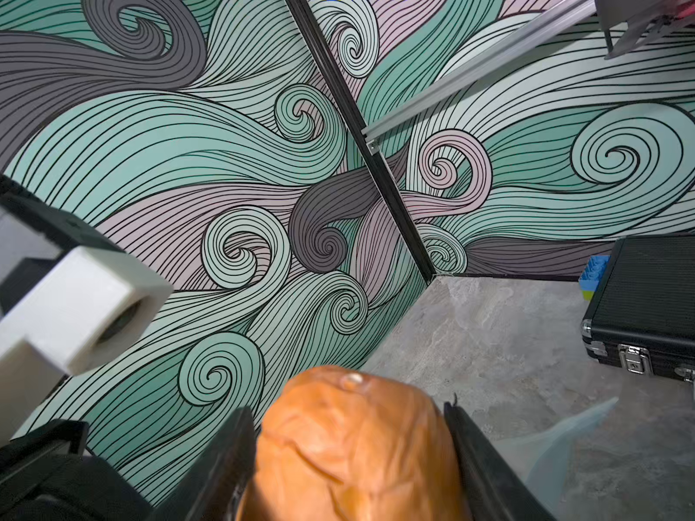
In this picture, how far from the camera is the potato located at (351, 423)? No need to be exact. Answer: 6 centimeters
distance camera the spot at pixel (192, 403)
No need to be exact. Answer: 53 centimeters
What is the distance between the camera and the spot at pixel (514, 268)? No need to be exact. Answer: 62 centimeters
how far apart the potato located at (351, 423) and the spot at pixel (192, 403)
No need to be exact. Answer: 58 centimeters
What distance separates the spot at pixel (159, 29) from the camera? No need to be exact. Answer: 51 centimeters
